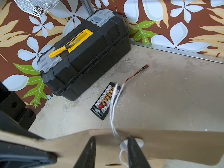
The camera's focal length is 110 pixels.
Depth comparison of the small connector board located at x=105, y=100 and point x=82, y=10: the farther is point x=82, y=10.
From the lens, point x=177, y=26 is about 0.424 m away.
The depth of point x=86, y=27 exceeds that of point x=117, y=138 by 0.378 m.
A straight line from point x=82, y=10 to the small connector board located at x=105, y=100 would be 0.508 m long.
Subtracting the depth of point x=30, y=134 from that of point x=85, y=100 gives 0.415 m.
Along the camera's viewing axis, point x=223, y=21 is 0.329 m out.
